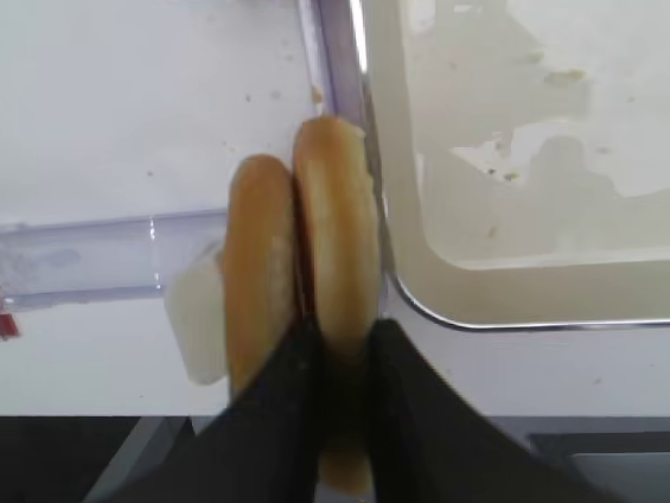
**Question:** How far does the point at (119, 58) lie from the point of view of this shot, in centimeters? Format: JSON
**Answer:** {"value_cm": 20.2}

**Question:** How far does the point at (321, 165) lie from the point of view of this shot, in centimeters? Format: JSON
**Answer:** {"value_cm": 11.3}

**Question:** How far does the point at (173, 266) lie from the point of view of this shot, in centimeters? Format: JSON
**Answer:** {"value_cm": 23.8}

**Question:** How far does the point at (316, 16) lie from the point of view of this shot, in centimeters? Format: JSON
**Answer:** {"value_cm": 18.4}

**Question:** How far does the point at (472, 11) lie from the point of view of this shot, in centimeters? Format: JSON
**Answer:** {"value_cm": 17.3}

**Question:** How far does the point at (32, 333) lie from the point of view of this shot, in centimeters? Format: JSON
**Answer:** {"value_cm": 27.0}

